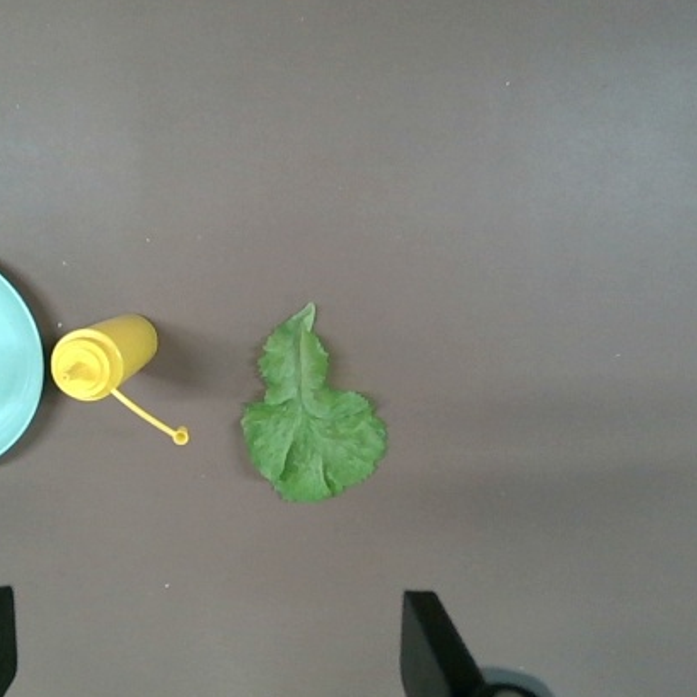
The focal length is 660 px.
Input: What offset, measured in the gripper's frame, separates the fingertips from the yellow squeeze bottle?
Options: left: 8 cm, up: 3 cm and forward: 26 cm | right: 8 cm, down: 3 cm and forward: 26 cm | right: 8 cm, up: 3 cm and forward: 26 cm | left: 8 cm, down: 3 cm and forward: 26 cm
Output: left: 8 cm, up: 3 cm and forward: 26 cm
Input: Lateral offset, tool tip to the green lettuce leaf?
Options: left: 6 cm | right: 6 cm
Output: right: 6 cm
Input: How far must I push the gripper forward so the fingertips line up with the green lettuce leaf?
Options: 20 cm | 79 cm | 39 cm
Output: 39 cm
